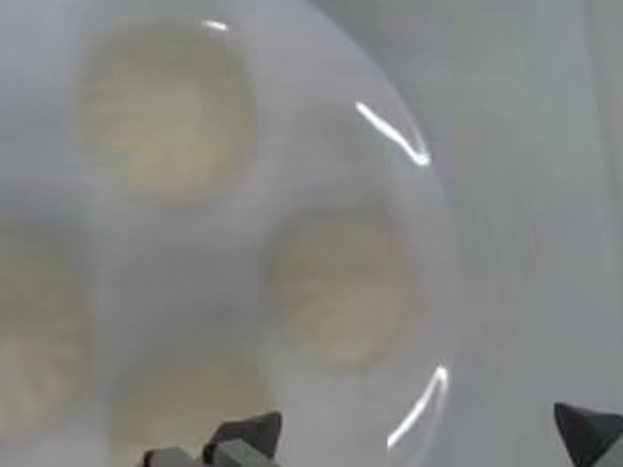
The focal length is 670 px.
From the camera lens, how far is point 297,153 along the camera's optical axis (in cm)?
37.0

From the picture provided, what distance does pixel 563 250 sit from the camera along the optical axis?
1.528 ft

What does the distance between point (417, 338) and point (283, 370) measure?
8.7cm

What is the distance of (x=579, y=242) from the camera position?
475mm

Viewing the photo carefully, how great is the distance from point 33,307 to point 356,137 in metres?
0.186

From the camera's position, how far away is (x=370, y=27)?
16.29 inches

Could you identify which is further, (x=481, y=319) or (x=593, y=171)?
(x=593, y=171)

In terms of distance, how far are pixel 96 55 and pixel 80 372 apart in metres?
0.144

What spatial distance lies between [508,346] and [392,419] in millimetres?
105

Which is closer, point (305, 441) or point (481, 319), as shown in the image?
point (305, 441)

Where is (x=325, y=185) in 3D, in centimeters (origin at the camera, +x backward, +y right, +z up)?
(-37.4, 0.9, 2.6)

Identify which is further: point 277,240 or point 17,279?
point 277,240

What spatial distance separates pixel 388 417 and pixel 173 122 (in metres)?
0.195

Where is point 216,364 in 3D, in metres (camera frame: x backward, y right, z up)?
(-0.333, -0.046, -0.064)

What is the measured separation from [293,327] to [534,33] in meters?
0.292

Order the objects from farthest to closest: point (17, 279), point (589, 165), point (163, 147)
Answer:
1. point (589, 165)
2. point (163, 147)
3. point (17, 279)

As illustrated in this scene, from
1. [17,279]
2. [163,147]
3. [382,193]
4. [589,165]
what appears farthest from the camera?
[589,165]

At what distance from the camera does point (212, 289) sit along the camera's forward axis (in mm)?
339

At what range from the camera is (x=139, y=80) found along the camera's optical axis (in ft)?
1.097

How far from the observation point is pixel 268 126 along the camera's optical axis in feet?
1.193

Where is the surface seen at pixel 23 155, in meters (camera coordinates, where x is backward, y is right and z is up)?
(-0.308, -0.123, 0.033)

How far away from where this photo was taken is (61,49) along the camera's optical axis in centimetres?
31.7

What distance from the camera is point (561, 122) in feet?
1.581
